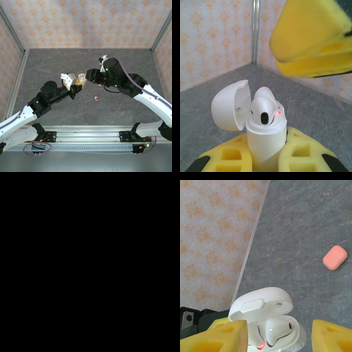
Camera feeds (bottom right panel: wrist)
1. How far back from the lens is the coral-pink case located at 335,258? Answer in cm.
The camera is 45.0 cm from the coral-pink case located at 335,258.
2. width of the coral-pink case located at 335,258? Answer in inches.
The coral-pink case located at 335,258: about 1.7 in.
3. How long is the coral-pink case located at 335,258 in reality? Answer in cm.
Probably 6.2 cm.
